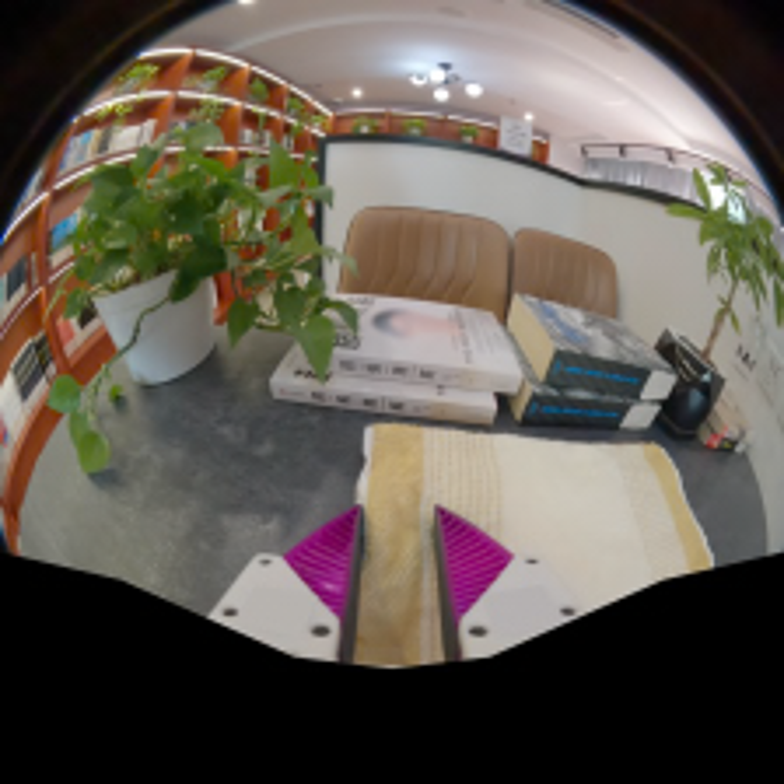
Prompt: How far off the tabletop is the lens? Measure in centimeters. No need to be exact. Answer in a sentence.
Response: The camera is at 19 cm.

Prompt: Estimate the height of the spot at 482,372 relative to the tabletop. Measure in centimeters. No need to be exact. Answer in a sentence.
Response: It's 5 cm up.

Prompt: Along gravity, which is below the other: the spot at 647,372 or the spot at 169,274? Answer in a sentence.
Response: It's the spot at 647,372.

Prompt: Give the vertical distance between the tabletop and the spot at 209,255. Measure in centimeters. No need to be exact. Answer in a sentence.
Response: It's 14 cm up.

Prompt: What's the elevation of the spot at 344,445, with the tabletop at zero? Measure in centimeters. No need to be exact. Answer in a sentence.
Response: Its height is 0 cm.

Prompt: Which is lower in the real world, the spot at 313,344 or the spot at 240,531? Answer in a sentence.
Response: The spot at 240,531 is lower.

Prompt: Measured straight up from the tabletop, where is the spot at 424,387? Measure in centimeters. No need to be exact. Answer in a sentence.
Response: Its height is 3 cm.

